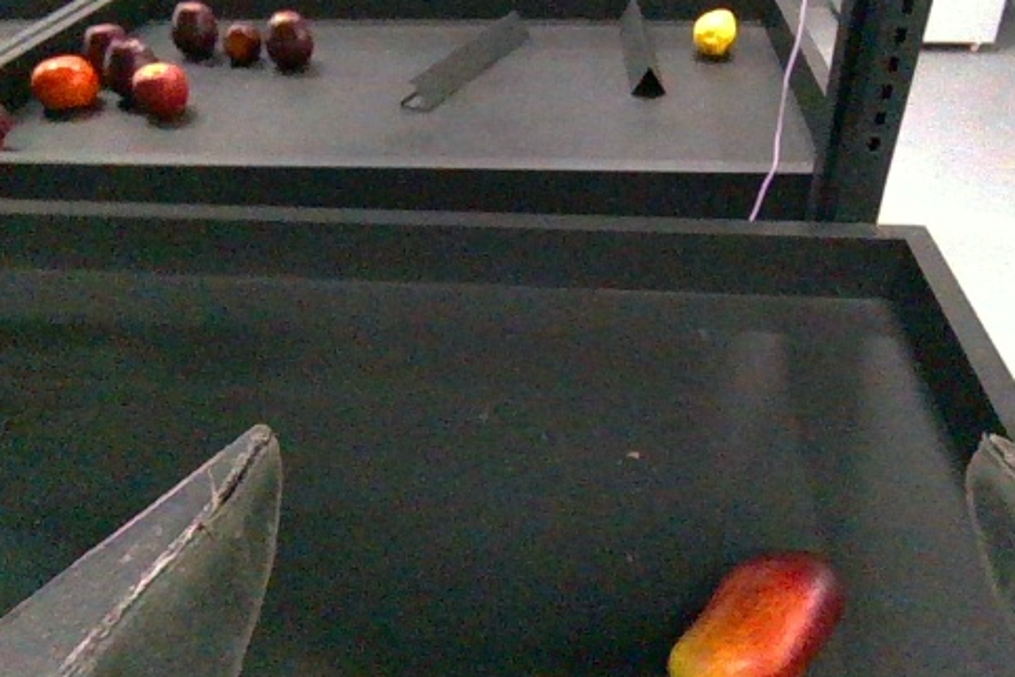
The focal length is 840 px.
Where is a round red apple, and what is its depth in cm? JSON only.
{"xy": [160, 85], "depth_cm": 114.5}
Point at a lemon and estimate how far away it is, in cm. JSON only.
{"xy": [715, 28], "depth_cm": 130.9}
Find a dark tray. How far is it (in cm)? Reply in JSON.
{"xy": [543, 423], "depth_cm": 66.9}
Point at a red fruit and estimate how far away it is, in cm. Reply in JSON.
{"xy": [772, 612], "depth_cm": 46.9}
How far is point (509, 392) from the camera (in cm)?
70.1
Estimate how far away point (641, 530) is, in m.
0.578
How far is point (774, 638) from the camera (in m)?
0.459
